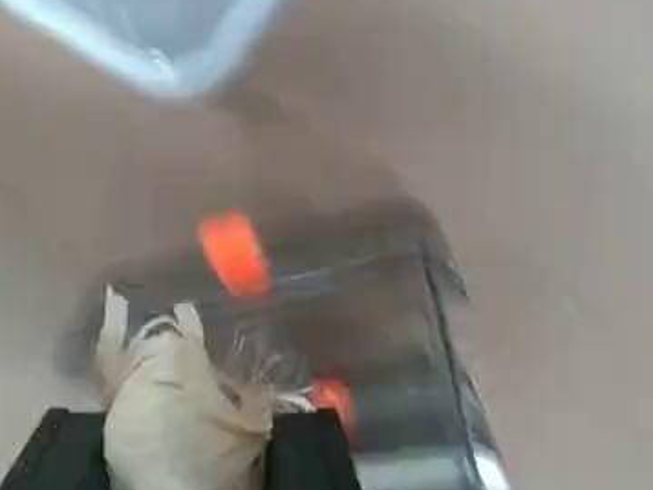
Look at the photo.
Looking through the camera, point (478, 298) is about 319 millimeters away.
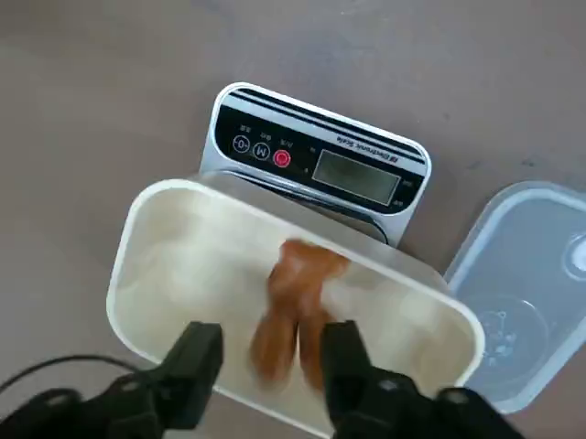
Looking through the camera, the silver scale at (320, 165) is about 235 millimeters away.
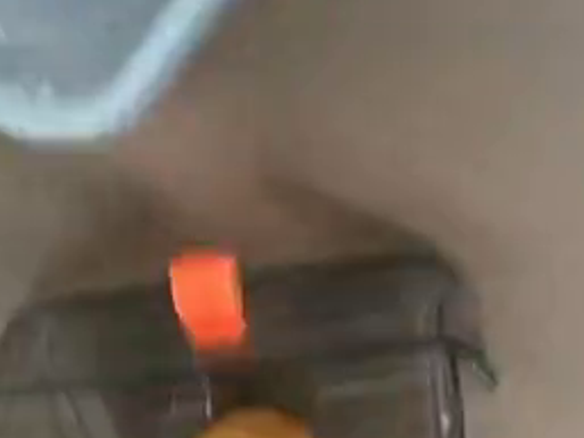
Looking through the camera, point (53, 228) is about 234 millimeters away.
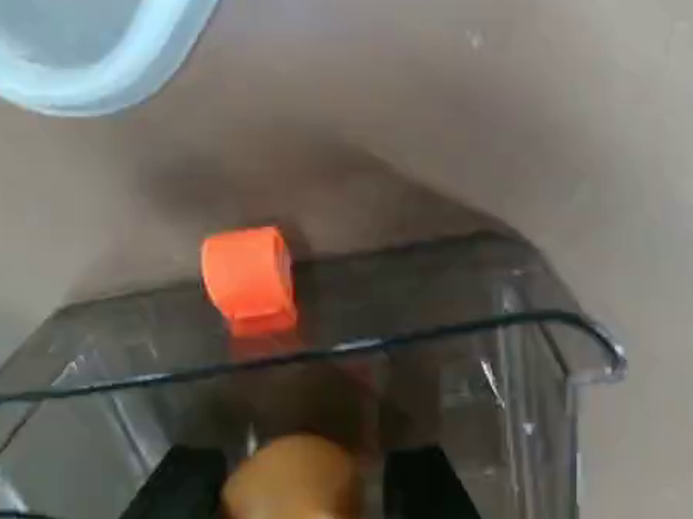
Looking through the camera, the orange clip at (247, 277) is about 113 millimeters away.
